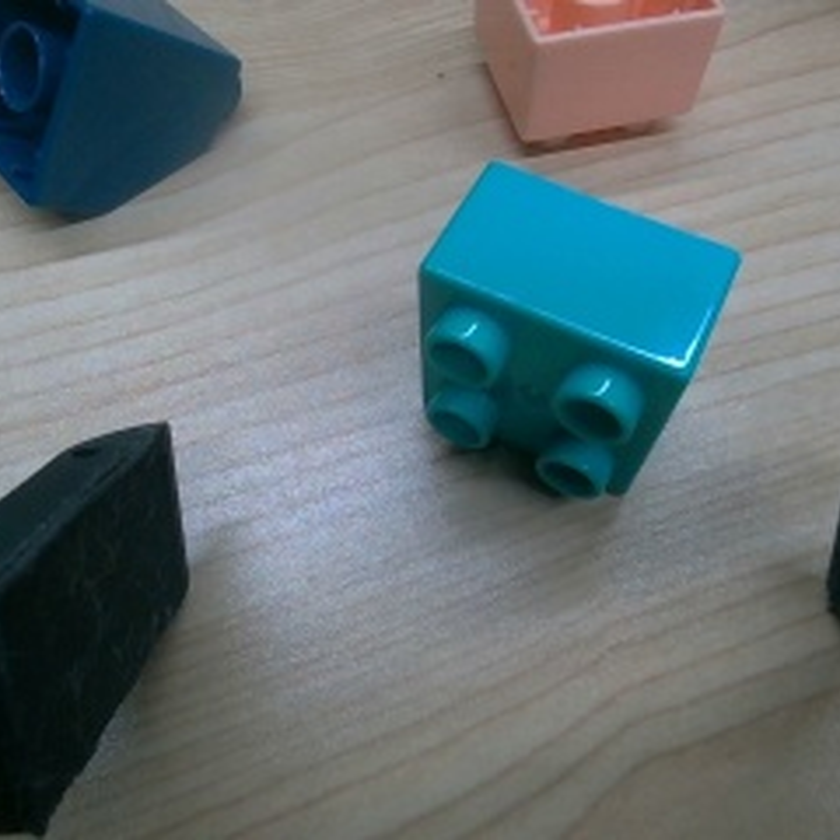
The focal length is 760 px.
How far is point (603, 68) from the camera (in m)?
0.12
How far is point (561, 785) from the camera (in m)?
0.09
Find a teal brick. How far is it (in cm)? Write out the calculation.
Pixel: (579, 330)
Edges: (422, 280), (685, 387)
Size in pixels = sqrt((685 - 422)^2 + (387 - 280)^2) = 284 px
Physical size: about 3.1 cm
Depth = focal length * physical size / size in pixels = 760 * 3.1 / 284 = 8.3 cm
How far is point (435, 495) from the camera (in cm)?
10.6
